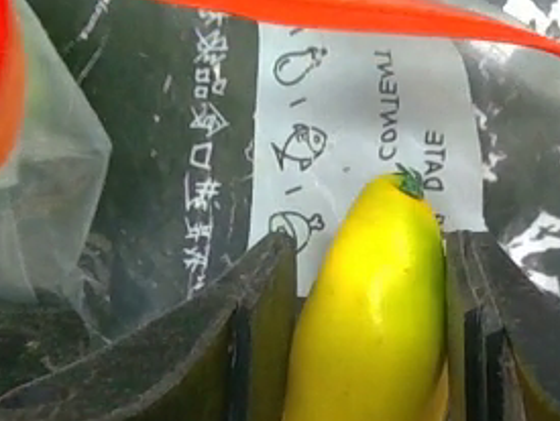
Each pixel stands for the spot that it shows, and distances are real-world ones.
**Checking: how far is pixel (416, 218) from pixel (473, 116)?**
Approximately 3.3 cm.

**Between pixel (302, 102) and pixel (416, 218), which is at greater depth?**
Pixel (302, 102) is the more distant one.

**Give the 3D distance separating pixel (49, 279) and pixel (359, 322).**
I get 7.0 cm.

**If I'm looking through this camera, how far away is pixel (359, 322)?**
Maybe 13.5 cm.

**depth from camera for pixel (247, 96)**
Roughly 18.3 cm.

